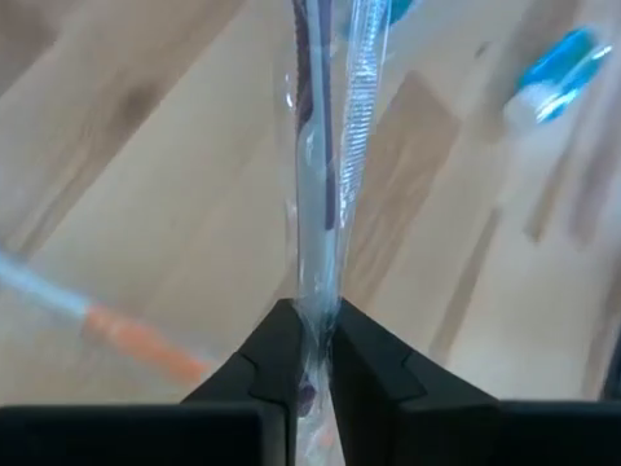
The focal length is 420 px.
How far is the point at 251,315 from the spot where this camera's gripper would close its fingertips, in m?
0.08

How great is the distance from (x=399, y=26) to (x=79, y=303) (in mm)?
215

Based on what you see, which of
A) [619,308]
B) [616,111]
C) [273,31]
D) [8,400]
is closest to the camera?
[8,400]

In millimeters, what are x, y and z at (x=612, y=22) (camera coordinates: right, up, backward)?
(234, 163, -345)

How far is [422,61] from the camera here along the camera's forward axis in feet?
0.80

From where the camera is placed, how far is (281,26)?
0.663ft

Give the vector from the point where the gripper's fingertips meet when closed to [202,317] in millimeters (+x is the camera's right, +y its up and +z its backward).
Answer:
(-46, -15, -60)

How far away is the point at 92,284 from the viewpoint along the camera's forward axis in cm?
15.1

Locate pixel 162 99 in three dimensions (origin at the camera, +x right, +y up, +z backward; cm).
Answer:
(-6.2, 5.6, -17.1)

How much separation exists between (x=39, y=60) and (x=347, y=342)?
0.511 feet

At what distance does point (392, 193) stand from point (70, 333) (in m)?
0.16

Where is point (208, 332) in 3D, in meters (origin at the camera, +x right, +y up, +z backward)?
(-0.042, -0.041, -0.170)

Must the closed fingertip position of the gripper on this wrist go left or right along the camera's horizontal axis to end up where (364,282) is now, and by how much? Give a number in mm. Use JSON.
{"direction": "right", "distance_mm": 25}

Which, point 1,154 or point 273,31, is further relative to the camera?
point 273,31

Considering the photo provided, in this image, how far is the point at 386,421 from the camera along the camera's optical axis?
0.205ft

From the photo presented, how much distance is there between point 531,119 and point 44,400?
292 mm

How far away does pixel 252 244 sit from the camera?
0.602ft

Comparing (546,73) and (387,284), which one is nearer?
(387,284)

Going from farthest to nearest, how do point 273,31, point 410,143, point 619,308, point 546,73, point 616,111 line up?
point 616,111
point 619,308
point 546,73
point 410,143
point 273,31

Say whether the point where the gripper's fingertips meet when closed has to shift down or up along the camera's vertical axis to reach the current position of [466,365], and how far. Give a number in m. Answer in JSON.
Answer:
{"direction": "down", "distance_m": 0.053}

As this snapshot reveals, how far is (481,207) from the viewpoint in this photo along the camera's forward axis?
25.4cm

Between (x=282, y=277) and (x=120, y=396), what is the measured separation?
8.1 cm

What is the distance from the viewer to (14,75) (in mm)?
145

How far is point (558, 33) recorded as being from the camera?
31.1cm

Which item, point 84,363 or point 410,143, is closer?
point 84,363

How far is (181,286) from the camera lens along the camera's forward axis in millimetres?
167

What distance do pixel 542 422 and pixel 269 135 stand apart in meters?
0.17
